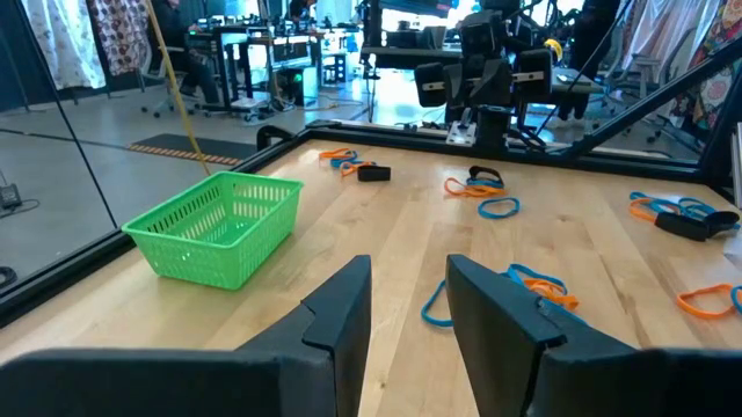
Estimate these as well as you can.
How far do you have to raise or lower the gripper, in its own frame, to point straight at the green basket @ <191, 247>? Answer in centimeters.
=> Move the gripper 7.8 centimeters down.
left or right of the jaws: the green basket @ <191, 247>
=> Left, that's it.
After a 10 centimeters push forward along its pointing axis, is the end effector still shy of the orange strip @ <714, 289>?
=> yes
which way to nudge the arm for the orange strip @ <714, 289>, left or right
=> Hmm, right.
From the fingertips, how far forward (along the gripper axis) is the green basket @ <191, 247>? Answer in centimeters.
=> The green basket @ <191, 247> is 18.6 centimeters ahead.
